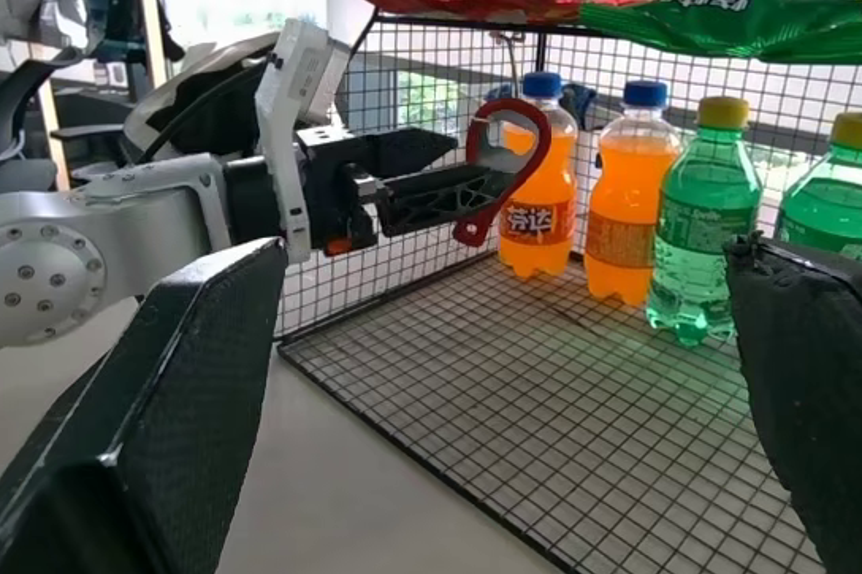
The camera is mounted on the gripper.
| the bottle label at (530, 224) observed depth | 19 inches |
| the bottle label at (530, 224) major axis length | 2 inches |
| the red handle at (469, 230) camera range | 15 inches |
